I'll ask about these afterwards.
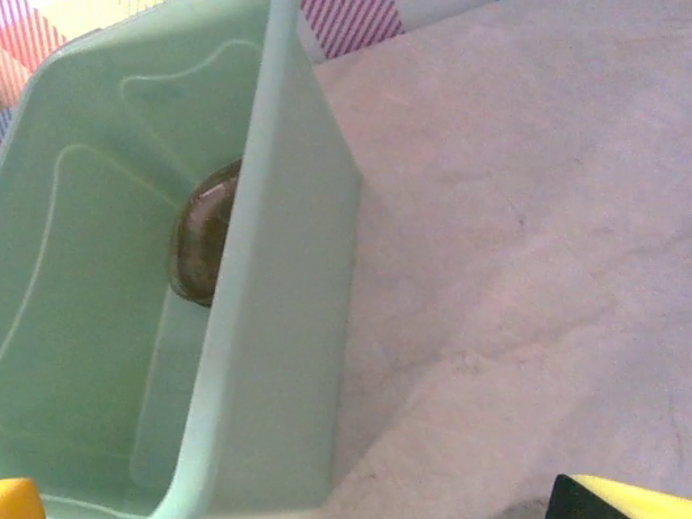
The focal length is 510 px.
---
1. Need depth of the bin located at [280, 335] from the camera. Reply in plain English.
The bin located at [280, 335] has a depth from the camera of 0.292 metres.
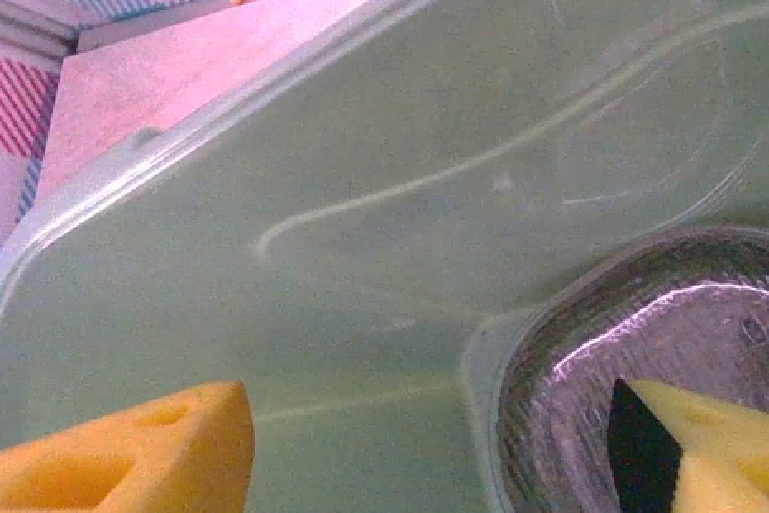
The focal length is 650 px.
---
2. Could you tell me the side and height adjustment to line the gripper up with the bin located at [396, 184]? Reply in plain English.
Lining up the fingers on the bin located at [396, 184] means moving them 0.007 metres to the left and 0.003 metres up.
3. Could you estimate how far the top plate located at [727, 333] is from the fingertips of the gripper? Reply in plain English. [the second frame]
The straight-line distance between the gripper tips and the top plate located at [727, 333] is 0.156 metres.
